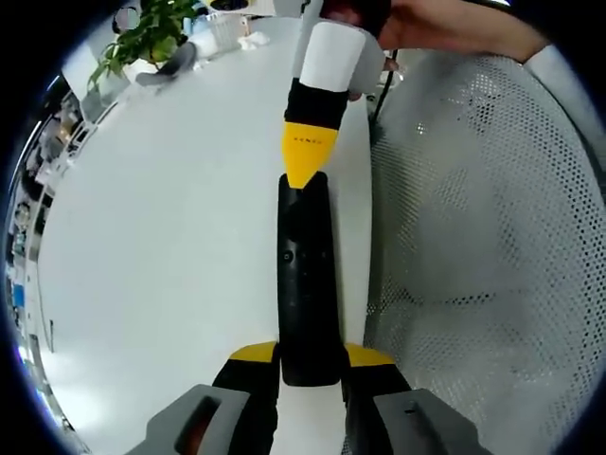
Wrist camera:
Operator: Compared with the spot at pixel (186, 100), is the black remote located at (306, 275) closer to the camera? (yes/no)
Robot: Yes.
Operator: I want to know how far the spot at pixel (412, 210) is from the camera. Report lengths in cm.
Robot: 14.5 cm.
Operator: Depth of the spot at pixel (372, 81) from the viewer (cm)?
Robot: 7.2 cm.
